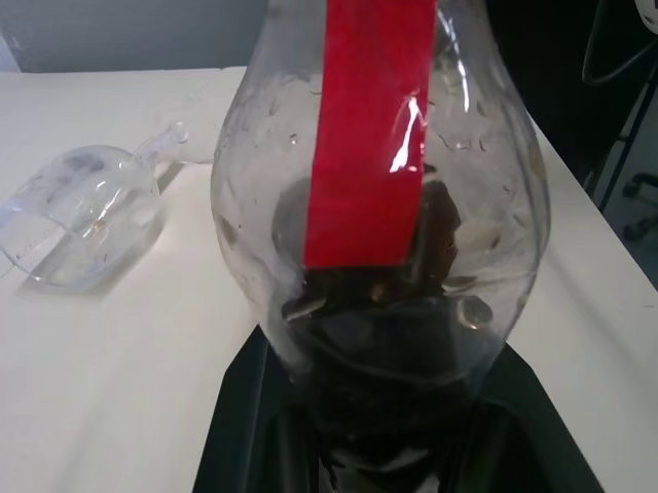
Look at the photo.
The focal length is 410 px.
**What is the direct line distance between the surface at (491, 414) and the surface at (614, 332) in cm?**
18.1 cm

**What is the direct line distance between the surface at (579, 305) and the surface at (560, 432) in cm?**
17.9 cm

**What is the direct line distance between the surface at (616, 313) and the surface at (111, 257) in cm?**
28.4 cm

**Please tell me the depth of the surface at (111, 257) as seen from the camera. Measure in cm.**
24.5 cm

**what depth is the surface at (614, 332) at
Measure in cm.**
20.0 cm

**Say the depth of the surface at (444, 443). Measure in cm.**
6.6 cm

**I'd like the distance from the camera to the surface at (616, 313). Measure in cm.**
20.8 cm

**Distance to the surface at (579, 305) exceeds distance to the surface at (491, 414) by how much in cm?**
15.0 cm

